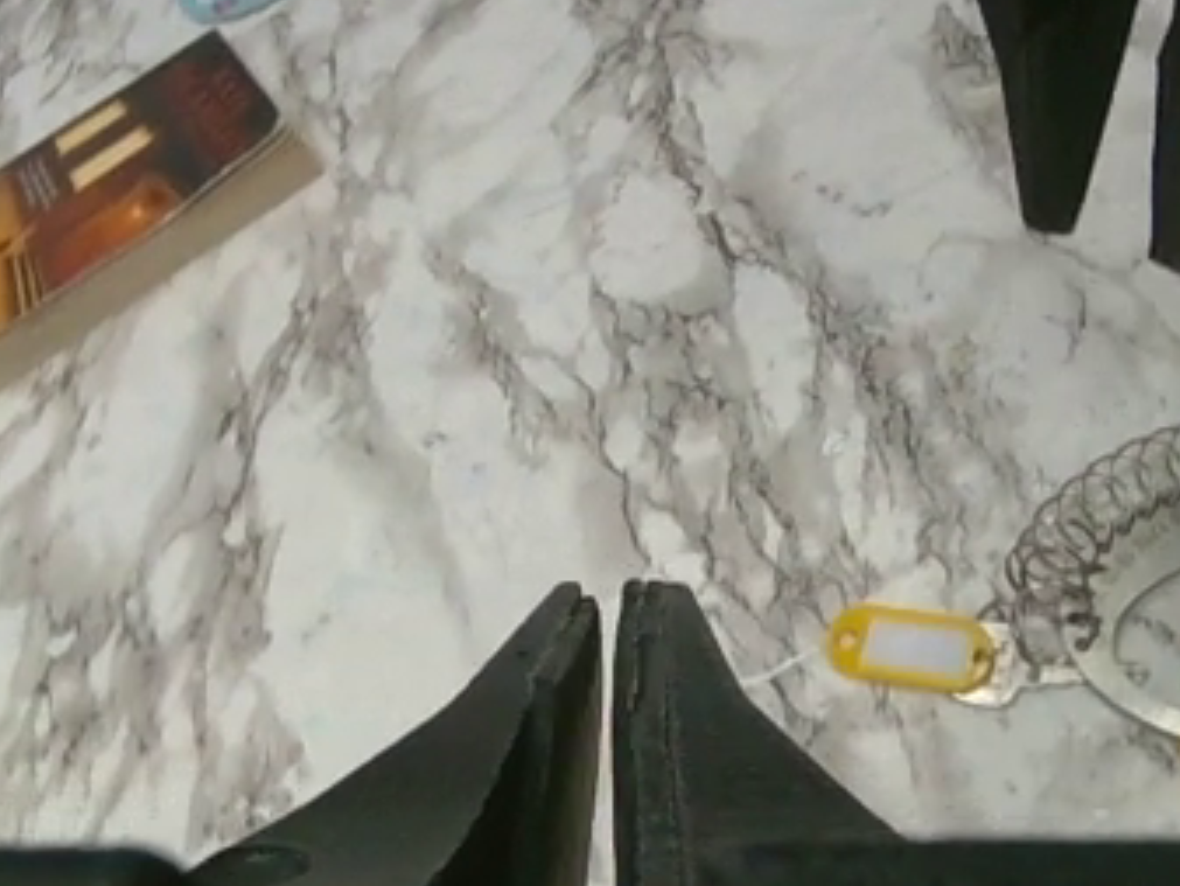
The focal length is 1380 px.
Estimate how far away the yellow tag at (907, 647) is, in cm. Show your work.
Actual size ≈ 4.8 cm
Opposite edges: (828, 637), (994, 659)
Size in pixels = √((994 - 828)² + (659 - 637)²) = 167 px
Depth = focal length · actual size / size in pixels = 1380 · 4.8 / 167 = 39.7 cm
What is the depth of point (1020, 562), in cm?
39.8
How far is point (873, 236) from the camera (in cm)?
48.4
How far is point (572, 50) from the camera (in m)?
0.590
